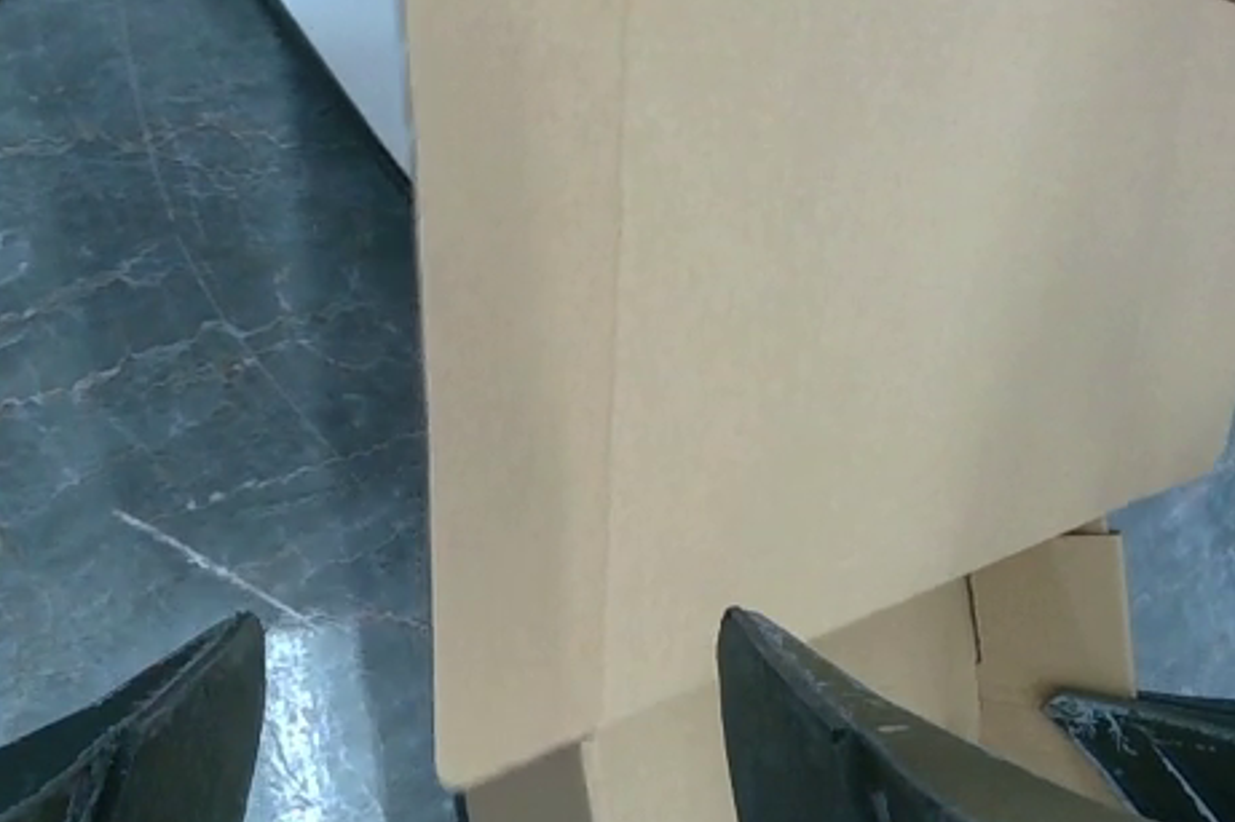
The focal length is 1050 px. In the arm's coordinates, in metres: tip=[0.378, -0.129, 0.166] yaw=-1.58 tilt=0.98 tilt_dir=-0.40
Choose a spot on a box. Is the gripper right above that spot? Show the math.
Box: at (850, 172)
Where the gripper would land: (217, 557)
Error right in the image ~ 0.112 m
Error up in the image ~ 0.089 m
Image right, in the arm's axes = (cos(yaw), sin(yaw)) = (cos(-1.58), sin(-1.58)) = (-0.009, -1.000)
Image up, in the arm's axes = (-sin(yaw), cos(yaw)) = (1.000, -0.009)
Move = error right * image right + error up * image up = 0.112 * (-0.009, -1.000) + 0.089 * (1.000, -0.009) = (0.088, -0.113) m
New position = tip + move = (0.378, -0.129) + (0.088, -0.113) = (0.466, -0.242) m
Distance to move = sqrt(0.088**2 + (-0.113)**2) = 0.143 m
Lined up (within 0.02 m)? 0.143 >= 0.02, so no
